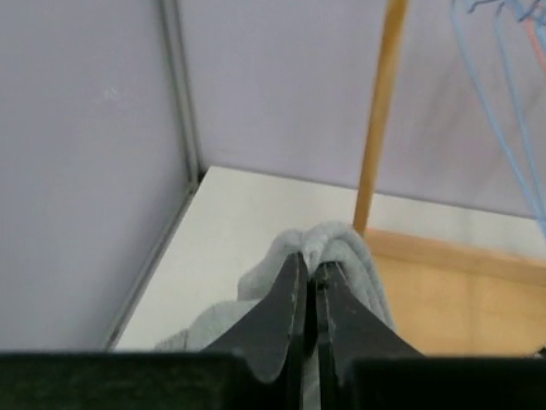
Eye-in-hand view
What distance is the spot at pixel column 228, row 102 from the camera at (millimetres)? I'd estimate 854 millimetres.
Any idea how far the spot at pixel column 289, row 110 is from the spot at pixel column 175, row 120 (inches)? Somewhere around 7.9 inches.
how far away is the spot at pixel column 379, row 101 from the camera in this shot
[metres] 0.446 metres, roughly.
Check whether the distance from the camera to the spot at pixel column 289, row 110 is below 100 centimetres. yes
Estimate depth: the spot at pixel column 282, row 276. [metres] About 0.119 metres from the camera.
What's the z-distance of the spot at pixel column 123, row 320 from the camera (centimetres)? 75.3 centimetres.
